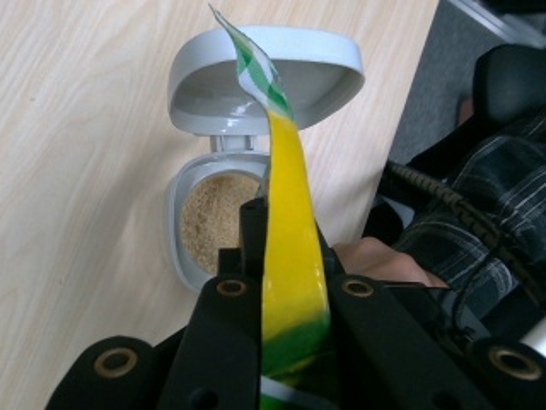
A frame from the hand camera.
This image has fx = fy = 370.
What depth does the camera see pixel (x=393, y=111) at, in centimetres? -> 35.7 cm.
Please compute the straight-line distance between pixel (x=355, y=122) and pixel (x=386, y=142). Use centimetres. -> 3.6 cm.
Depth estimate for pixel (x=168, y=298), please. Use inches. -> 10.6 in.
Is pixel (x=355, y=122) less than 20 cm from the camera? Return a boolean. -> False
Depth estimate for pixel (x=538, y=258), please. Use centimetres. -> 27.6 cm.
